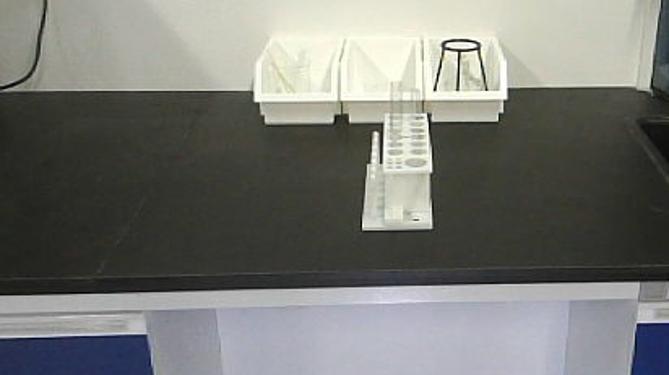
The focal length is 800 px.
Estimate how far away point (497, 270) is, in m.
1.038
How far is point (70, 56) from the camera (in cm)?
166.9
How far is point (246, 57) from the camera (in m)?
1.651
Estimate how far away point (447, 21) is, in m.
1.633
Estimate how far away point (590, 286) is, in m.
1.068
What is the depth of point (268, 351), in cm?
151.6
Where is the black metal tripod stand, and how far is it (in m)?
(476, 47), 1.641 m
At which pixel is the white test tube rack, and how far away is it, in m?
(397, 192), 1.149 m
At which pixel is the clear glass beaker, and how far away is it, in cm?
(297, 60), 163.2 cm
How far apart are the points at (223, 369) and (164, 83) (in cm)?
62.1
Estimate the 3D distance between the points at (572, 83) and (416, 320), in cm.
60.3
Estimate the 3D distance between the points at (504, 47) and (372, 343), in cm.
66.0
